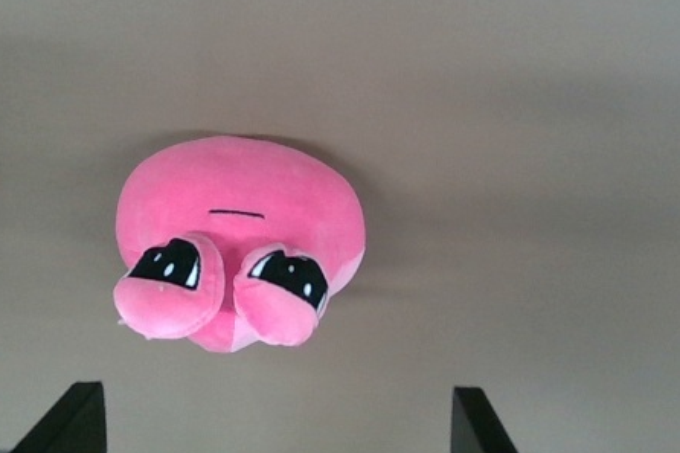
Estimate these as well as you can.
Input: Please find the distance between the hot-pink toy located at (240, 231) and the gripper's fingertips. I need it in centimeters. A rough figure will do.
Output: 20 cm
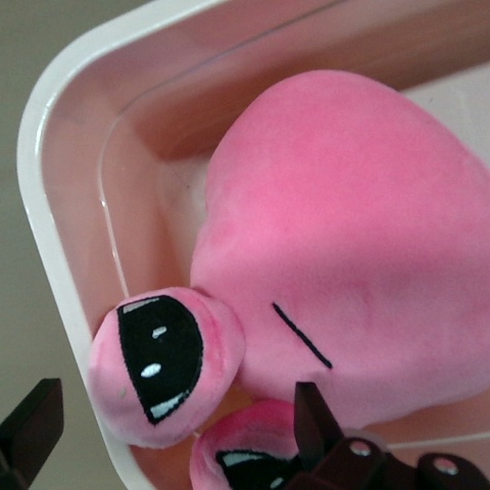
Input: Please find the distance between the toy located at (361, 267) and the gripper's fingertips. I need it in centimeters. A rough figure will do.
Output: 9 cm
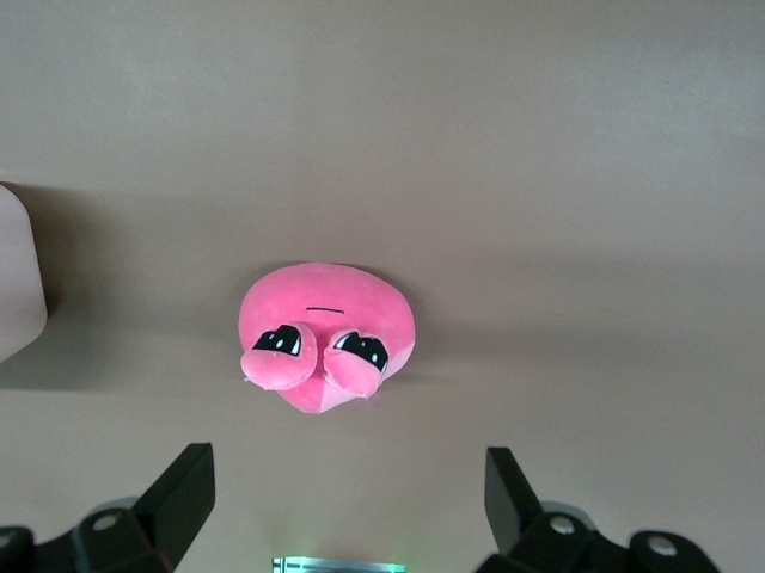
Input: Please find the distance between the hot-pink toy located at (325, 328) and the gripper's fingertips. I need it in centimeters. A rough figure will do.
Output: 25 cm
